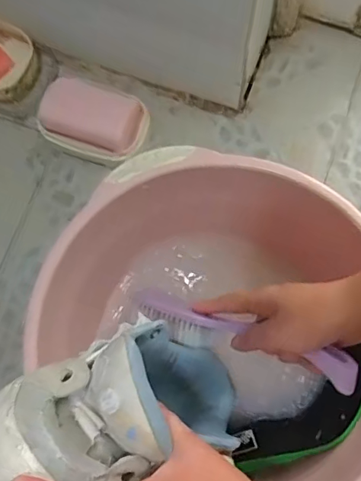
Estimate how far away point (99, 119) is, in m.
0.504
